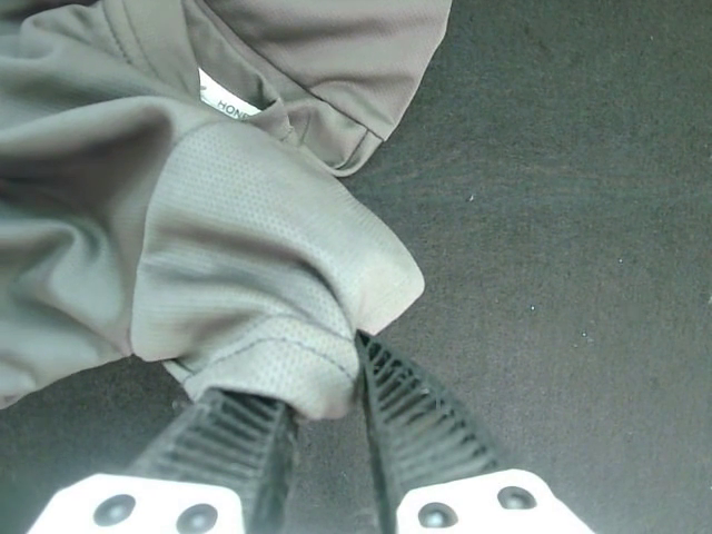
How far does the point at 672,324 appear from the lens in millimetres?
271

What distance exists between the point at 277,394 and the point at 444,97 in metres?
0.187

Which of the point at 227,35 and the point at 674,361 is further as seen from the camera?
the point at 674,361

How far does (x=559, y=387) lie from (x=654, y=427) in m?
0.062

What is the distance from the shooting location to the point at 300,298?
0.113 metres

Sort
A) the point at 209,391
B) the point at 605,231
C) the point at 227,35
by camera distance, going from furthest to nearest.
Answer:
the point at 605,231, the point at 227,35, the point at 209,391

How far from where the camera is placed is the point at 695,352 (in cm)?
27.5

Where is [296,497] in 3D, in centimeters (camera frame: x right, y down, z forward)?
(-3.4, 11.1, 24.3)

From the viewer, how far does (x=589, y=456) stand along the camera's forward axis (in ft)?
0.879

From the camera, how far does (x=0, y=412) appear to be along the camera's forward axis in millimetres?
219

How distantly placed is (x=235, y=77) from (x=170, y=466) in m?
0.149

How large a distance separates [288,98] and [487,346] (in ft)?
0.498

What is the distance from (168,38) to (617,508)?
0.310m

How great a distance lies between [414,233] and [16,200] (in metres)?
0.160

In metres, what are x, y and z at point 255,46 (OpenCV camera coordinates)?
(-0.041, -0.082, 0.187)

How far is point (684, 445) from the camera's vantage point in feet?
0.912

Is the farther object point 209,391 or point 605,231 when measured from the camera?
point 605,231

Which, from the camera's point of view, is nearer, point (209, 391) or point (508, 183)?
point (209, 391)

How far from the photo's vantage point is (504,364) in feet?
0.841

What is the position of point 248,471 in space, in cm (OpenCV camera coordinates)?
(-2.0, 3.4, 8.4)

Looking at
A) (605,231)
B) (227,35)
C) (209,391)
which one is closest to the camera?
(209,391)

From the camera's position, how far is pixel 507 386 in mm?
257

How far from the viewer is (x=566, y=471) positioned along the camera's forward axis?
26.6 cm
